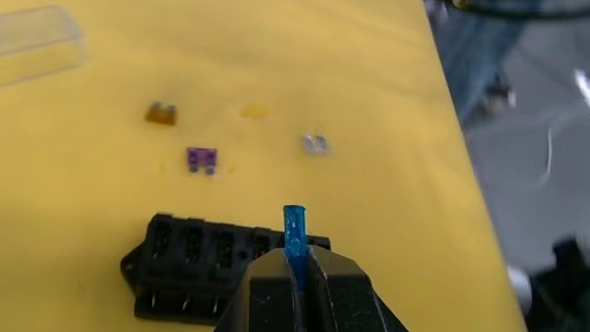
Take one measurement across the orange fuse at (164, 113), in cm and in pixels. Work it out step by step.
Actual size ≈ 1.9 cm
Endpoints: (147, 110), (177, 116)
Size in pixels = √((177 − 147)² + (116 − 110)²) = 31 px
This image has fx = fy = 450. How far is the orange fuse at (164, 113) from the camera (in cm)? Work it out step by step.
Depth = focal length × actual size ÷ size in pixels = 450 × 1.9 ÷ 31 = 27.6 cm
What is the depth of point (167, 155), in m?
0.280
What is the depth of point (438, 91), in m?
0.390
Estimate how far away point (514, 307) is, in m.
0.272
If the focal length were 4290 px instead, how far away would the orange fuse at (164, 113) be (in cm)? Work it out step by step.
Depth = focal length × actual size ÷ size in pixels = 4290 × 1.9 ÷ 31 = 262.9 cm
